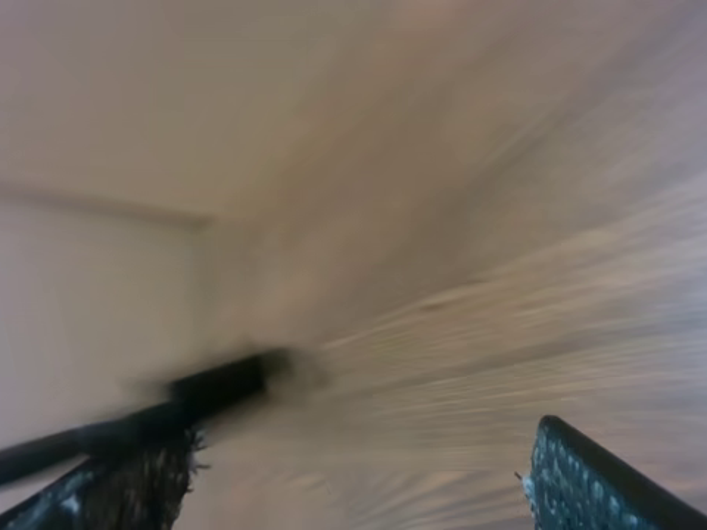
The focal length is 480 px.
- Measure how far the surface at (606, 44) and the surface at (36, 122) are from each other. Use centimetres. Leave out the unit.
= 78.4
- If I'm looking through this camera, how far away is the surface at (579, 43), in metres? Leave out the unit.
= 0.366
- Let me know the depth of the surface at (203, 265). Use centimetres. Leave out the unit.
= 110.1
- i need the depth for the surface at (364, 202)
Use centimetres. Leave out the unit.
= 59.5
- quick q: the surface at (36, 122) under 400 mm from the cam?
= no
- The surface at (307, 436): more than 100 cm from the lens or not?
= no
